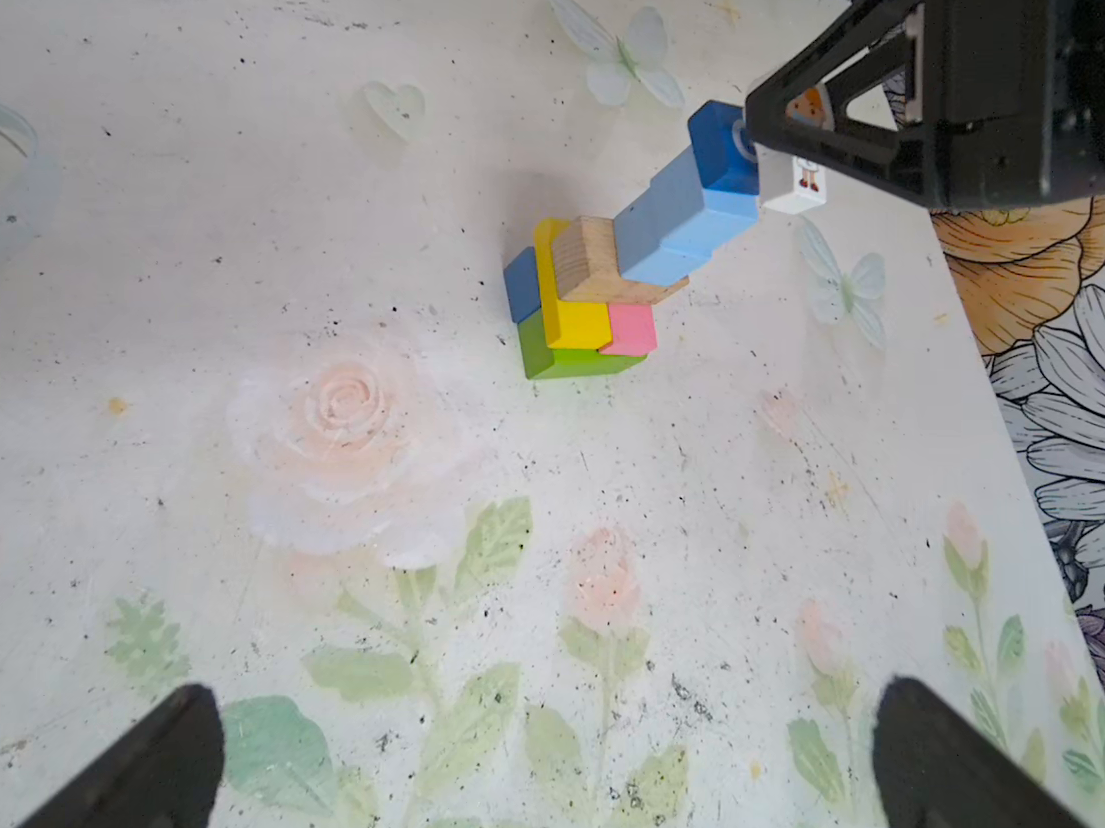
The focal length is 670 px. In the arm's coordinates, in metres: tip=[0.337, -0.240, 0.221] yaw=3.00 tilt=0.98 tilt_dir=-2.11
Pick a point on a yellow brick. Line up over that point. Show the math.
Yellow brick: pixel (573, 324)
Going straight down, the gripper lands at: (279, 683)
Gap right in the picture ≈ 0.105 m
Gap up in the picture ≈ 0.145 m
Picture right, in the arm's axes = (cos(yaw), sin(yaw)) = (cos(3.00), sin(3.00)) = (-0.990, 0.141)
Picture up, in the arm's axes = (-sin(yaw), cos(yaw)) = (-0.141, -0.990)
Move = gap right · picture right + gap up · picture up = 0.105 · (-0.990, 0.141) + 0.145 · (-0.141, -0.990) = (-0.124, -0.129) m
Goal = tip + move = (0.337, -0.240) + (-0.124, -0.129) = (0.213, -0.369) m
Distance to move = √((-0.124)² + (-0.129)²) = 0.179 m
Already lined up (within 0.02 m)? 0.179 ≥ 0.02, so no
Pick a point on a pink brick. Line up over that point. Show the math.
Pink brick: pixel (633, 329)
Going straight down, the gripper lands at: (279, 683)
Gap right in the picture ≈ 0.141 m
Gap up in the picture ≈ 0.150 m
Picture right, in the arm's axes = (cos(yaw), sin(yaw)) = (cos(3.00), sin(3.00)) = (-0.990, 0.141)
Picture up, in the arm's axes = (-sin(yaw), cos(yaw)) = (-0.141, -0.990)
Move = gap right · picture right + gap up · picture up = 0.141 · (-0.990, 0.141) + 0.150 · (-0.141, -0.990) = (-0.161, -0.129) m
Goal = tip + move = (0.337, -0.240) + (-0.161, -0.129) = (0.176, -0.369) m
Distance to move = √((-0.161)² + (-0.129)²) = 0.206 m
Already lined up (within 0.02 m)? 0.206 ≥ 0.02, so no
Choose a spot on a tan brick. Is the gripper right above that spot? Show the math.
Tan brick: pixel (588, 256)
Going straight down, the gripper lands at: (279, 683)
Gap right in the picture ≈ 0.095 m
Gap up in the picture ≈ 0.163 m
Picture right, in the arm's axes = (cos(yaw), sin(yaw)) = (cos(3.00), sin(3.00)) = (-0.990, 0.141)
Picture up, in the arm's axes = (-sin(yaw), cos(yaw)) = (-0.141, -0.990)
Move = gap right · picture right + gap up · picture up = 0.095 · (-0.990, 0.141) + 0.163 · (-0.141, -0.990) = (-0.117, -0.148) m
Goal = tip + move = (0.337, -0.240) + (-0.117, -0.148) = (0.220, -0.388) m
Distance to move = √((-0.117)² + (-0.148)²) = 0.189 m
Lined up (within 0.02 m)? 0.189 ≥ 0.02, so no
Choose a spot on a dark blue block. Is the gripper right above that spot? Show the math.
Dark blue block: pixel (718, 146)
Going straight down, the gripper lands at: (279, 683)
Gap right in the picture ≈ 0.107 m
Gap up in the picture ≈ 0.175 m
Picture right, in the arm's axes = (cos(yaw), sin(yaw)) = (cos(3.00), sin(3.00)) = (-0.990, 0.141)
Picture up, in the arm's axes = (-sin(yaw), cos(yaw)) = (-0.141, -0.990)
Move = gap right · picture right + gap up · picture up = 0.107 · (-0.990, 0.141) + 0.175 · (-0.141, -0.990) = (-0.131, -0.158) m
Goal = tip + move = (0.337, -0.240) + (-0.131, -0.158) = (0.206, -0.398) m
Distance to move = √((-0.131)² + (-0.158)²) = 0.205 m
Lined up (within 0.02 m)? 0.205 ≥ 0.02, so no
